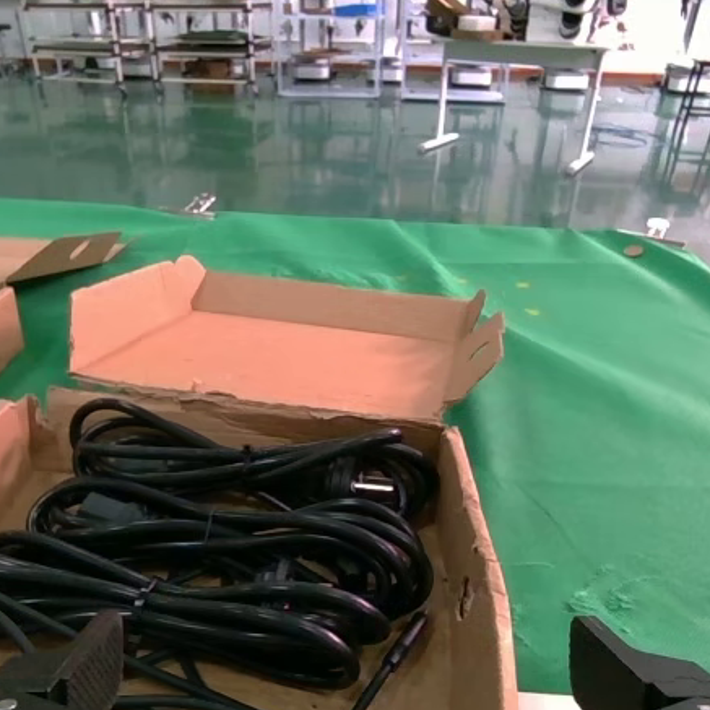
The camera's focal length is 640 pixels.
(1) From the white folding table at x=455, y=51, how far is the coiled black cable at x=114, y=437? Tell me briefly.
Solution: Somewhere around 289.6 cm.
